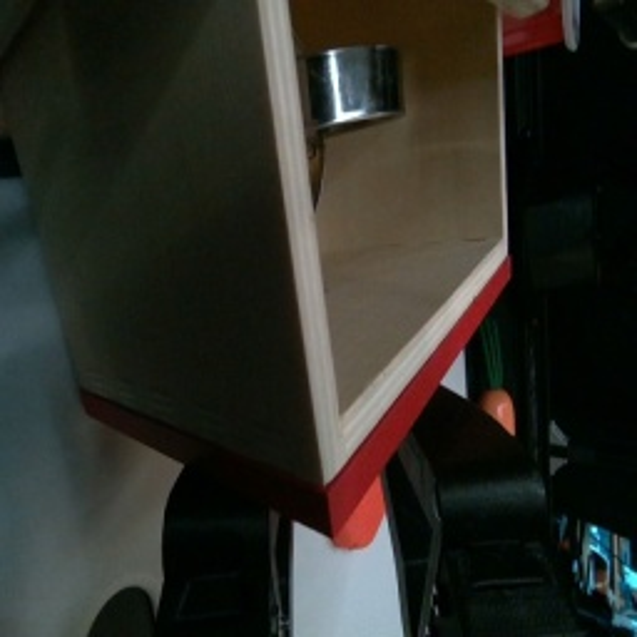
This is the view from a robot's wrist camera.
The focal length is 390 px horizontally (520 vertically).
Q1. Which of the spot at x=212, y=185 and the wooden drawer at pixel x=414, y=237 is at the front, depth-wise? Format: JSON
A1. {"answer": "spot at x=212, y=185"}

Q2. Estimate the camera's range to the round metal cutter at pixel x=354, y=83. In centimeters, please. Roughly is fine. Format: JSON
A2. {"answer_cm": 11}

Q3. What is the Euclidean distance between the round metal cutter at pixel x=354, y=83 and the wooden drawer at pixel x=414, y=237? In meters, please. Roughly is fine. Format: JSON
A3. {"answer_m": 0.05}

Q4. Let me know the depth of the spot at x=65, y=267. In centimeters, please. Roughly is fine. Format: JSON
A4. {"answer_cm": 10}

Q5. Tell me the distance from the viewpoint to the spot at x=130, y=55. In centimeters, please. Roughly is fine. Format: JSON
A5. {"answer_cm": 7}

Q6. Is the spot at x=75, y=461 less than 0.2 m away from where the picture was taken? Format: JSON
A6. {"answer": true}

